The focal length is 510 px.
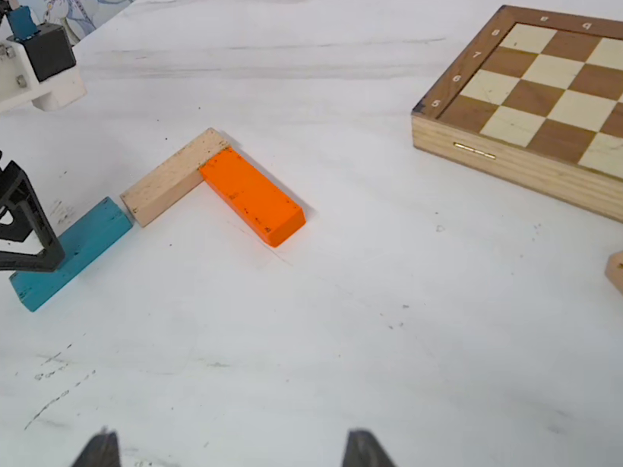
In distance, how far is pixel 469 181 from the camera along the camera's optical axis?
1.109 ft

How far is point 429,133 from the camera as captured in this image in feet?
1.119

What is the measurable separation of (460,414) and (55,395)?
22.6cm

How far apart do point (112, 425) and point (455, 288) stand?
201mm

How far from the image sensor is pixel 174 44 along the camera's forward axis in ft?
1.712

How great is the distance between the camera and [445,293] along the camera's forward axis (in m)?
0.295

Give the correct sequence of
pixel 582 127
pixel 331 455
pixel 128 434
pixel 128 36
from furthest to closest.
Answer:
1. pixel 128 36
2. pixel 582 127
3. pixel 128 434
4. pixel 331 455

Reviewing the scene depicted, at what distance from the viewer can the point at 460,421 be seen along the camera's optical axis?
0.841ft

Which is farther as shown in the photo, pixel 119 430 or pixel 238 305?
pixel 238 305

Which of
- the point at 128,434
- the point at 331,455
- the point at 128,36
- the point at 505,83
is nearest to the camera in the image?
the point at 331,455

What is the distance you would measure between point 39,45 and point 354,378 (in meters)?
0.244

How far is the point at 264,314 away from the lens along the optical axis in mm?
307

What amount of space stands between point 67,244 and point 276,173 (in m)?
0.161

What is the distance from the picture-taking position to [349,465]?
0.324 ft

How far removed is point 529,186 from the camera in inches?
12.65

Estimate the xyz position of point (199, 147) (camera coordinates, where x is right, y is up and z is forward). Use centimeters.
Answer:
(-8.9, 6.3, 38.6)

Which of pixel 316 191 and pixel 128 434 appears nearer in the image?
pixel 128 434

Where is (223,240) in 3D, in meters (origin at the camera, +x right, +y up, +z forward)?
(-0.062, -0.003, 0.346)

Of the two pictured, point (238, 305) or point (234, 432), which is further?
point (238, 305)

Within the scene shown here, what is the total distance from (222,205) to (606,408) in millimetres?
238

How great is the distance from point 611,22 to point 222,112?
280mm

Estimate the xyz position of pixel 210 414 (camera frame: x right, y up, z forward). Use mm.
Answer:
(-56, -89, 276)

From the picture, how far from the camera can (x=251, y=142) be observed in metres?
0.402
